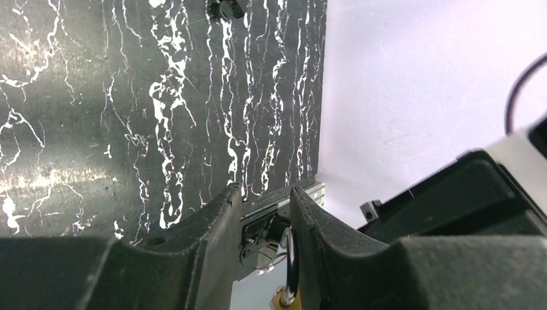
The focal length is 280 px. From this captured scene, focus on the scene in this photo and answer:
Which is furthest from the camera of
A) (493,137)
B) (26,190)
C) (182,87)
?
(493,137)

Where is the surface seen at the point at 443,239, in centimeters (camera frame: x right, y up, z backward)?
(2.2, -1.0, -3.4)

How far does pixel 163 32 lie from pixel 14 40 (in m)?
0.158

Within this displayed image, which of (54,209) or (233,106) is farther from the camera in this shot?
(233,106)

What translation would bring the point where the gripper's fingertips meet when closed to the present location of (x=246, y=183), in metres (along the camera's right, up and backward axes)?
(-0.041, -0.032, -0.399)

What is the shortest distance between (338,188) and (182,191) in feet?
1.737

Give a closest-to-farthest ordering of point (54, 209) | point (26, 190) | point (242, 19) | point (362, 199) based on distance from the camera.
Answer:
point (26, 190), point (54, 209), point (242, 19), point (362, 199)

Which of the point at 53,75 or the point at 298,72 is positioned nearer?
the point at 53,75

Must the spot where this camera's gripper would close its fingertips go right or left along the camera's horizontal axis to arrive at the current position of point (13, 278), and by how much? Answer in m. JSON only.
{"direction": "left", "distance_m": 0.026}

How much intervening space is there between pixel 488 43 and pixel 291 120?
1.482 ft

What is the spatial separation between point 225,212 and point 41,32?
28.5 centimetres

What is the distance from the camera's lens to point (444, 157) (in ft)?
2.174

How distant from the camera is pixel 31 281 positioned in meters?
0.031

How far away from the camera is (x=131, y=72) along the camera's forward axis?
13.10 inches

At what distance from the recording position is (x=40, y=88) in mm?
263

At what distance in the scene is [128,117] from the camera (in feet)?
1.105

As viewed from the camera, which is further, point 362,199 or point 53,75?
point 362,199

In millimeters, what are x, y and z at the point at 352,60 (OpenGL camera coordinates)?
(229, 265, -757)

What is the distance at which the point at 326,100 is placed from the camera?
80.3cm

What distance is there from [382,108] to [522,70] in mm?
280

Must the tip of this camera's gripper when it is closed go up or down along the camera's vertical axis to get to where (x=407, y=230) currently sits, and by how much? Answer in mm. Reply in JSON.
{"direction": "down", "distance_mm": 23}

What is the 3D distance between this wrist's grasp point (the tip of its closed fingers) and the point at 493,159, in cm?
12.6

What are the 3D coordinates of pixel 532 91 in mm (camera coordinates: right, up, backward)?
(537, 135, -560)

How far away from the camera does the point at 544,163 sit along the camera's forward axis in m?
0.143

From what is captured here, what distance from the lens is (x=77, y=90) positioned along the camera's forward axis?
0.289 meters

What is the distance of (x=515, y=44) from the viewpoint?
567 mm

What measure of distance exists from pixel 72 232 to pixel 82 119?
4.85 inches
